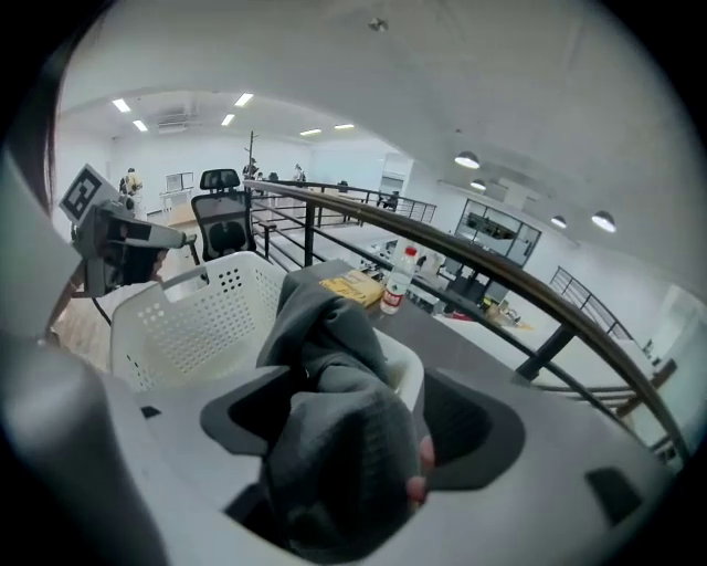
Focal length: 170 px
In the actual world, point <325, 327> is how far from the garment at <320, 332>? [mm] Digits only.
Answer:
8
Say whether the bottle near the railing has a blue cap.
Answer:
No, its cap is red.
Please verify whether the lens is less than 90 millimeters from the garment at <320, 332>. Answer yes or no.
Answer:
No
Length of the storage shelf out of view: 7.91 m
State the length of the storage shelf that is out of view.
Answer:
The storage shelf is 7.91 m long.
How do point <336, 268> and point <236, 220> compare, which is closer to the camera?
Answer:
point <336, 268>
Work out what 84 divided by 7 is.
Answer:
12
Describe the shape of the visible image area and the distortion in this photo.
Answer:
Round fisheye view, dark corners
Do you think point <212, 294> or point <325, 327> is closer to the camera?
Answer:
point <325, 327>
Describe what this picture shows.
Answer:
A fisheye view shows dark grey cloth at a white perforated basket, with a bottle and a yellow packet nearby, beside a railing overlooking a bright indoor workspace.
